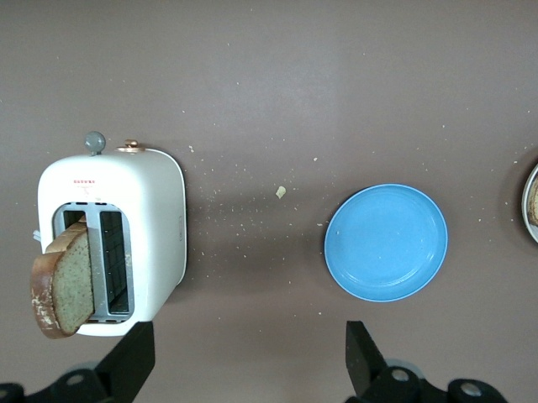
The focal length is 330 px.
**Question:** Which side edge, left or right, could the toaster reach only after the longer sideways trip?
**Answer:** right

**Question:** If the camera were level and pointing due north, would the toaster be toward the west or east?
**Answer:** west

